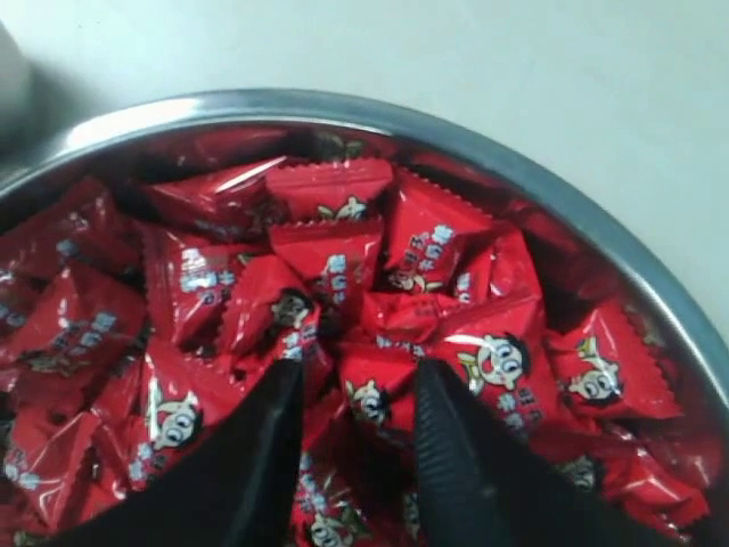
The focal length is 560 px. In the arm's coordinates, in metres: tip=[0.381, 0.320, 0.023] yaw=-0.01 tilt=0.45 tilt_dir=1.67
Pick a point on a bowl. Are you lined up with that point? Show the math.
Bowl: pixel (171, 139)
Going straight down, the gripper lands at: (361, 392)
Error right in the image ≈ -0.047 m
Error up in the image ≈ 0.060 m
Image right, in the arm's axes = (cos(yaw), sin(yaw)) = (cos(-0.01), sin(-0.01)) = (1.000, -0.010)
Image up, in the arm's axes = (-sin(yaw), cos(yaw)) = (0.010, 1.000)
Move = error right * image right + error up * image up = -0.047 * (1.000, -0.010) + 0.060 * (0.010, 1.000) = (-0.046, 0.060) m
New position = tip + move = (0.381, 0.320) + (-0.046, 0.060) = (0.335, 0.380) m
Distance to move = sqrt((-0.046)^2 + 0.060^2) = 0.076 m
Lined up (within 0.02 m)? 0.076 >= 0.02, so no
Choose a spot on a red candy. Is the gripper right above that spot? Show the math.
Red candy: pixel (327, 190)
Going straight down, the gripper lands at: (361, 392)
Error right in the image ≈ -0.008 m
Error up in the image ≈ 0.048 m
Image right, in the arm's axes = (cos(yaw), sin(yaw)) = (cos(-0.01), sin(-0.01)) = (1.000, -0.010)
Image up, in the arm's axes = (-sin(yaw), cos(yaw)) = (0.010, 1.000)
Move = error right * image right + error up * image up = -0.008 * (1.000, -0.010) + 0.048 * (0.010, 1.000) = (-0.008, 0.048) m
New position = tip + move = (0.381, 0.320) + (-0.008, 0.048) = (0.373, 0.368) m
Distance to move = sqrt((-0.008)^2 + 0.048^2) = 0.049 m
Lined up (within 0.02 m)? 0.049 >= 0.02, so no
